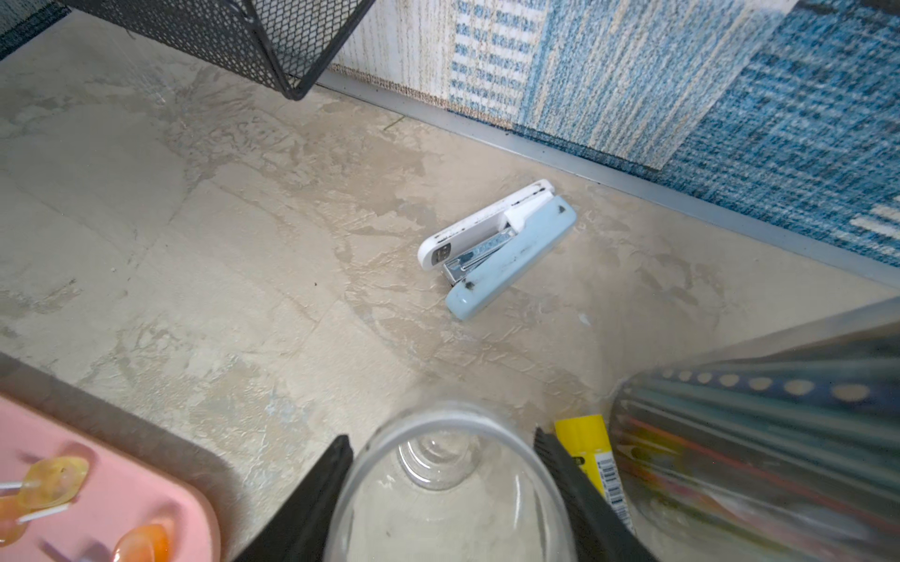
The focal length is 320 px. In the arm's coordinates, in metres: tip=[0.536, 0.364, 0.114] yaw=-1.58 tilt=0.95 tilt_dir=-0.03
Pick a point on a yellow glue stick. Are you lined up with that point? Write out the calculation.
Yellow glue stick: at (583, 444)
Going straight down, the gripper lands at: (440, 457)
Gap right in the image: about 0.071 m
Gap up in the image: about 0.006 m
Image right, in the arm's axes = (cos(yaw), sin(yaw)) = (cos(-1.58), sin(-1.58)) = (-0.009, -1.000)
Image up, in the arm's axes = (-sin(yaw), cos(yaw)) = (1.000, -0.009)
Move = gap right * image right + gap up * image up = 0.071 * (-0.009, -1.000) + 0.006 * (1.000, -0.009) = (0.005, -0.071) m
New position = tip + move = (0.536, 0.364) + (0.005, -0.071) = (0.541, 0.293) m
Length of the move = sqrt(0.005^2 + (-0.071)^2) = 0.071 m
Lined up (within 0.02 m)? 0.071 >= 0.02, so no
